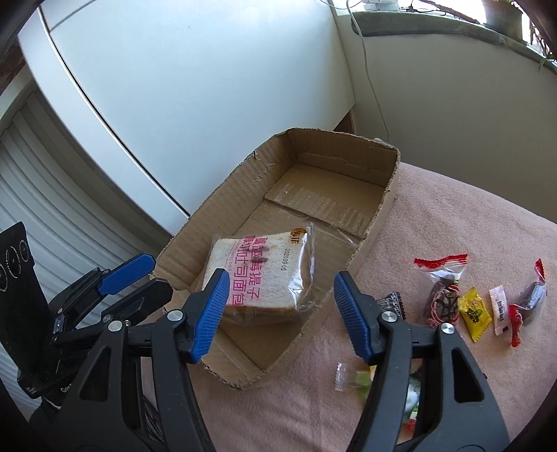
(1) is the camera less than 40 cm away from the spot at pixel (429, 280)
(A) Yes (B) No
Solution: A
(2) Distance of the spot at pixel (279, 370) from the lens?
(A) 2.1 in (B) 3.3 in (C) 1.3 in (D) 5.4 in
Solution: D
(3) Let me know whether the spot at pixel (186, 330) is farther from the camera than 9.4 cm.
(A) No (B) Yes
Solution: A
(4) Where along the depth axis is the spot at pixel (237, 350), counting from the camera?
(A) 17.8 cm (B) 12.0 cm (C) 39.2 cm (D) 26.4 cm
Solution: A
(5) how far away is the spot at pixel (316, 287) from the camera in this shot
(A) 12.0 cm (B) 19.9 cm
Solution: B
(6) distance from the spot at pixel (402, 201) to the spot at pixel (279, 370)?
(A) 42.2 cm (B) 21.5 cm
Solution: B
